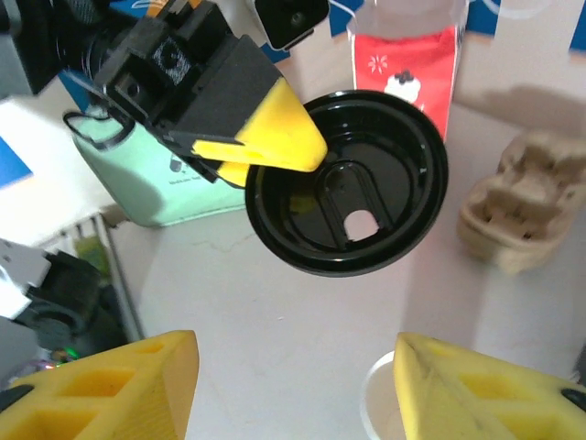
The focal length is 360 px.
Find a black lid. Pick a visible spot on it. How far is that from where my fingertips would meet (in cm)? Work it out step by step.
Where the fingertips would meet: pixel (296, 348), depth ≈ 9.4 cm
Black lid: pixel (383, 167), depth ≈ 16.5 cm
Forward = object depth − fingertip depth = 16.5 − 9.4 = 7.1 cm
Right of the fingertips ≈ 4.1 cm
Down from the fingertips ≈ -5.8 cm
Distance = √(forward² + right² + down²) = √(7.1² + 4.1² + (-5.8)²) = 10.0 cm
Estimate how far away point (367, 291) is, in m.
0.467
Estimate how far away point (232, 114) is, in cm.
15.5
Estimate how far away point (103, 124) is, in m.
0.499
